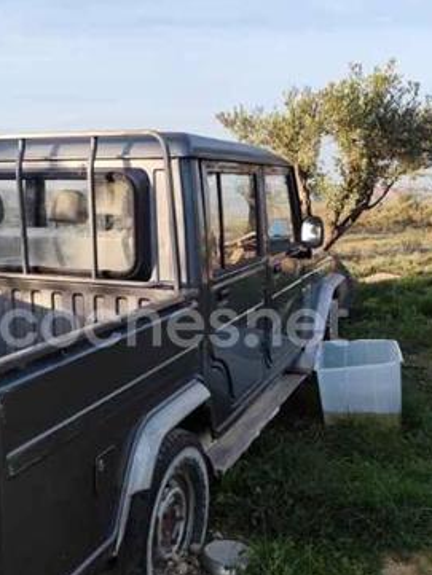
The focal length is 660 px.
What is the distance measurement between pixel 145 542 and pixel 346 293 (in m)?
6.69

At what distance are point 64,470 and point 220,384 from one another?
166cm

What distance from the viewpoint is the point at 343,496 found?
13.3 feet

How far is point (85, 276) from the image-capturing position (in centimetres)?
369

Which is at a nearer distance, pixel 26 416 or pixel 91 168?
pixel 26 416

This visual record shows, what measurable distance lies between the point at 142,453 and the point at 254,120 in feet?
35.1

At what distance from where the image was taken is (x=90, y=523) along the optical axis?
7.94 ft

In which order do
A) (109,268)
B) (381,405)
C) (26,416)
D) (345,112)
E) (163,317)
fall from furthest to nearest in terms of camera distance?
(345,112) → (381,405) → (109,268) → (163,317) → (26,416)

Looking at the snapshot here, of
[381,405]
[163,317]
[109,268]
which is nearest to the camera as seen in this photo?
[163,317]

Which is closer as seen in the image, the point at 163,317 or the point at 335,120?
the point at 163,317

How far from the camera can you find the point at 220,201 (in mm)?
3940

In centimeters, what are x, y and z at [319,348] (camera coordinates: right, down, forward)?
(90, 53, 585)

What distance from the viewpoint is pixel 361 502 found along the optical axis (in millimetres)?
3992

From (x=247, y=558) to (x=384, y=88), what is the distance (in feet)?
33.9

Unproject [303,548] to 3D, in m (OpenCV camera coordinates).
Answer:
(0.47, 1.41, 3.54)

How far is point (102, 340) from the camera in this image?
2.55 m

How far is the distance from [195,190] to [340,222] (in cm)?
986

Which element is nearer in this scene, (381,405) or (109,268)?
(109,268)

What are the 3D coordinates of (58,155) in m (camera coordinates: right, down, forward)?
(-0.89, -0.75, 3.73)

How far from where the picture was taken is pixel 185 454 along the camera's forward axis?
10.5 ft

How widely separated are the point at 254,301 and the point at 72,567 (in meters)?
2.43

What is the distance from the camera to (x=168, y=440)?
306cm

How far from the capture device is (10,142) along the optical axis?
3.91 m
